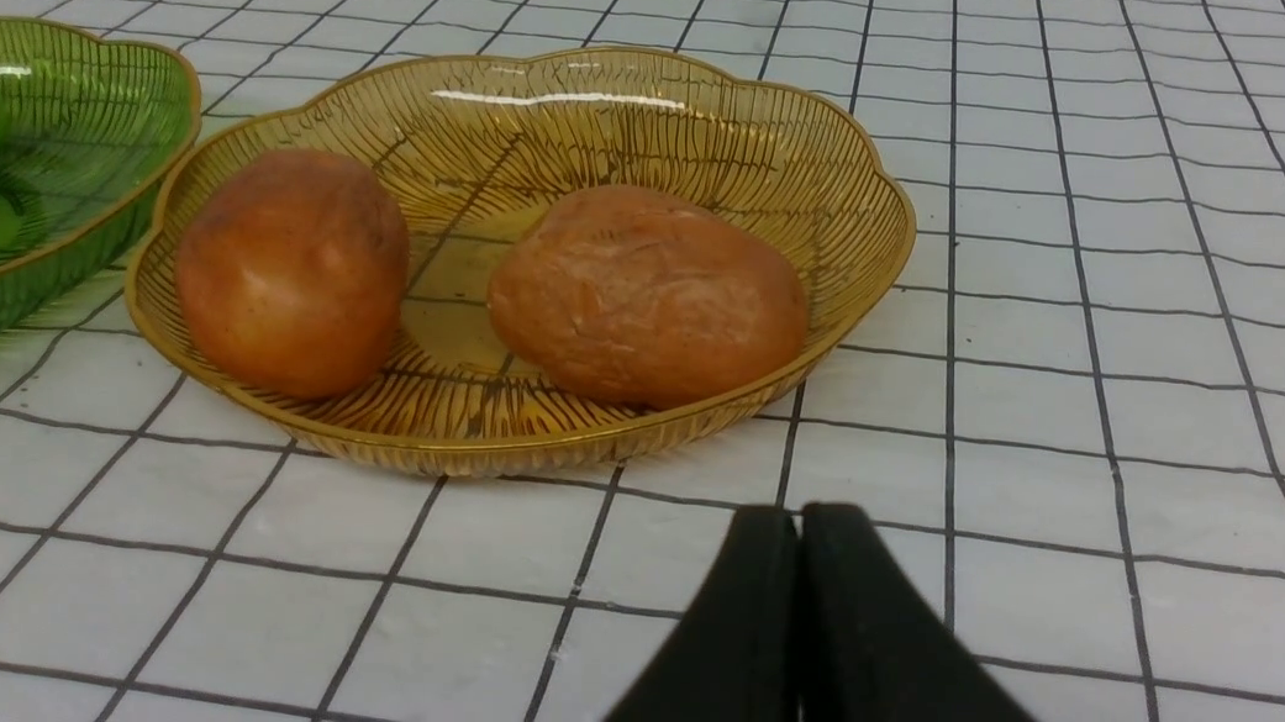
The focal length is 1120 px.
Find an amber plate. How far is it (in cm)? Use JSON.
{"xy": [690, 130], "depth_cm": 46.3}
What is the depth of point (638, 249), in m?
0.316
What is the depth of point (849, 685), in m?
0.082
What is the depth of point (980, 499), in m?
0.323
